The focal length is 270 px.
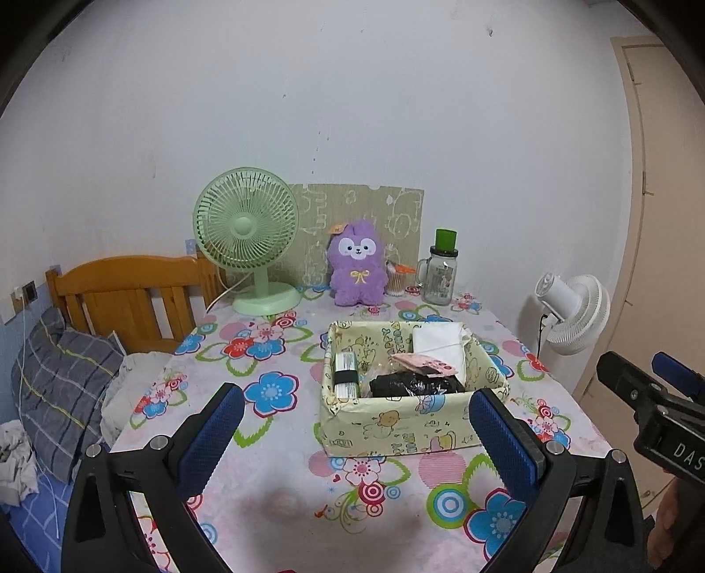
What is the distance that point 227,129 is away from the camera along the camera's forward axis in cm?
56.5

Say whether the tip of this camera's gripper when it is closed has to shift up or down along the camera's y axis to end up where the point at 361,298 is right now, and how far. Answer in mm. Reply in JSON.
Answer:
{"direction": "up", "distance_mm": 59}

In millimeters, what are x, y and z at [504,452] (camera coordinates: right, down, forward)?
(53, 51, 75)

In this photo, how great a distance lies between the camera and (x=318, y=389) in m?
0.392

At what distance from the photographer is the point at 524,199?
717 mm

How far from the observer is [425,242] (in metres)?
0.762

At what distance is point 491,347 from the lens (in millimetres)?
499

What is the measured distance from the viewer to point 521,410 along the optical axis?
0.337m

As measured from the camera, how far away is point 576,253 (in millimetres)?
810

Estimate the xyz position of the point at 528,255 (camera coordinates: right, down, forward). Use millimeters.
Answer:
(612, -184, 803)

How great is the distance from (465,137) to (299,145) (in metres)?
0.472

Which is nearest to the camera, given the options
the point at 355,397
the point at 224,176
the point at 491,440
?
the point at 491,440

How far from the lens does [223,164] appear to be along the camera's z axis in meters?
0.608

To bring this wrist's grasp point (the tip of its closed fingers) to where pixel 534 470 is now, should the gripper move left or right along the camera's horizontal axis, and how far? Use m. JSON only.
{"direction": "right", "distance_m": 0.054}

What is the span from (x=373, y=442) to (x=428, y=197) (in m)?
0.664

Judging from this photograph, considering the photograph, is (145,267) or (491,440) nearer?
(491,440)

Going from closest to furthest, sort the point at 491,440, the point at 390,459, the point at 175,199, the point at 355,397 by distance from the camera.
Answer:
the point at 491,440 → the point at 355,397 → the point at 390,459 → the point at 175,199

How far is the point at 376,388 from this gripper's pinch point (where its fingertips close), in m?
0.174

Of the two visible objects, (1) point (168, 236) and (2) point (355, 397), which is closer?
(2) point (355, 397)

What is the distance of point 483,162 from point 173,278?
3.291ft

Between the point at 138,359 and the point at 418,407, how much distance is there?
71.9 cm

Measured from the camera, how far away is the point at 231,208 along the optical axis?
45.8 cm

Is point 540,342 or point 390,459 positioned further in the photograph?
point 540,342

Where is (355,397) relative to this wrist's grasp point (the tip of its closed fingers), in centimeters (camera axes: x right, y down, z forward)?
(0.1, 5.4, 12.7)

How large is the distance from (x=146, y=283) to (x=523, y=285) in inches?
51.10

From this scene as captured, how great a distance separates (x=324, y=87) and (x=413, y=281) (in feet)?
2.027

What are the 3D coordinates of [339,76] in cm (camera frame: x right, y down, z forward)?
(-4.3, -62.2, 53.1)
